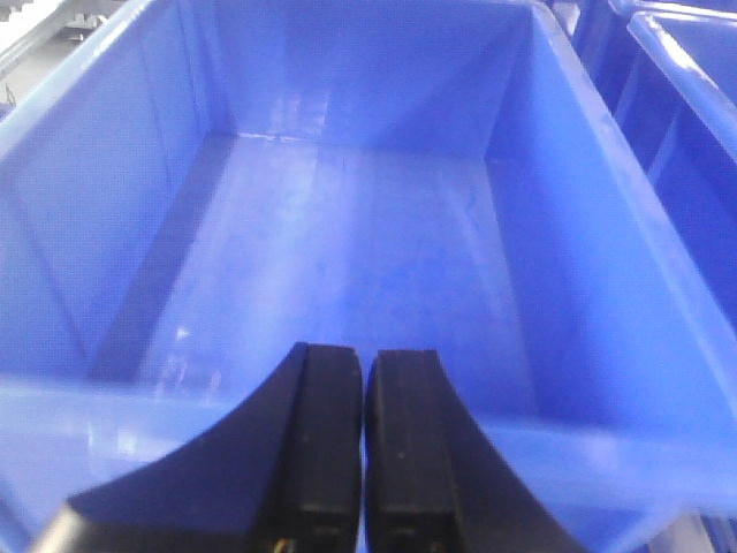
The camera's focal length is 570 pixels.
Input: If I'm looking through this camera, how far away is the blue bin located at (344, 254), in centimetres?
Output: 49.8
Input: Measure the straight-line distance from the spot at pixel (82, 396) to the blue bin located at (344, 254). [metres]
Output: 0.322
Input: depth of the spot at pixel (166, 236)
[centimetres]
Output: 49.1
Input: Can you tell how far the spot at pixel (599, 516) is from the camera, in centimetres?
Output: 22.5
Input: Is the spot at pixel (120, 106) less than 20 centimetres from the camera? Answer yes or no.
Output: No.
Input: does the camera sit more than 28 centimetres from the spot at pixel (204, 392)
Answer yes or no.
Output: Yes.
